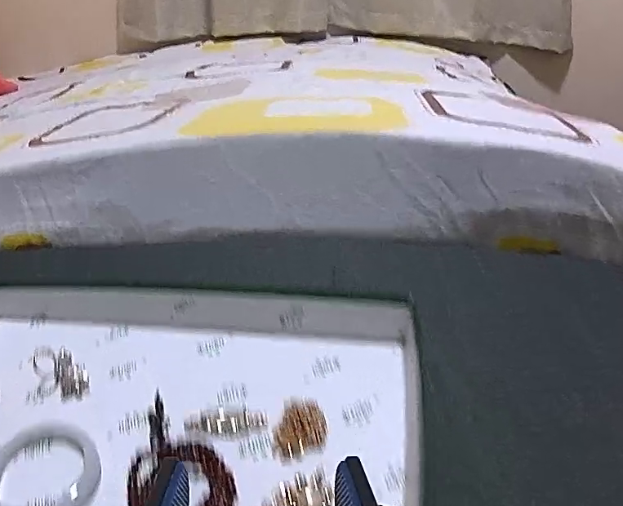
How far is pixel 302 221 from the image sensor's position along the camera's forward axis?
1.668ft

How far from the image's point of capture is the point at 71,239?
53.2 cm

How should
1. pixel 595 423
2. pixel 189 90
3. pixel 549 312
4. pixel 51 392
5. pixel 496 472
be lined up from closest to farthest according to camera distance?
1. pixel 496 472
2. pixel 595 423
3. pixel 51 392
4. pixel 549 312
5. pixel 189 90

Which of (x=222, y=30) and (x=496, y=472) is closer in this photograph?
(x=496, y=472)

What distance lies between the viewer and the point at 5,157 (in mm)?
600

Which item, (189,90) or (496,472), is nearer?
(496,472)

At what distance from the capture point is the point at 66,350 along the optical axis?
315 mm

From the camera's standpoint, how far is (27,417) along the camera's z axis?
0.259 m

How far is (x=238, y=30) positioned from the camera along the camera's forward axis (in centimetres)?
169.0

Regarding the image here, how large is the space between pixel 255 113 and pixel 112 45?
1559 millimetres

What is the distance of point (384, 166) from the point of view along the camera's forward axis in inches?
19.37

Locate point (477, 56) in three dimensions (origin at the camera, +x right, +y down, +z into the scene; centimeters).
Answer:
(61.8, -74.8, 171.0)

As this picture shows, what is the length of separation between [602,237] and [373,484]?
416mm

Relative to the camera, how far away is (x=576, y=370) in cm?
30.2

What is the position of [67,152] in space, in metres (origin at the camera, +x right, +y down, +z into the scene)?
(-0.289, -0.133, 0.554)

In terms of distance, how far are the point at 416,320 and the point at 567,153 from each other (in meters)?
0.320

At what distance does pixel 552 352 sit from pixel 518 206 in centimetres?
20.7

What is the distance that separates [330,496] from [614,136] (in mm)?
652

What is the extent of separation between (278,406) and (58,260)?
0.336m

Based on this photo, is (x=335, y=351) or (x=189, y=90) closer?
(x=335, y=351)

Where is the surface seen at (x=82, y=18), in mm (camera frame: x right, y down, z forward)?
(-884, -1005, 1752)

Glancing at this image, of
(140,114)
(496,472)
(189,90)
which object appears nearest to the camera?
(496,472)

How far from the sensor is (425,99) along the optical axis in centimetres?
68.7
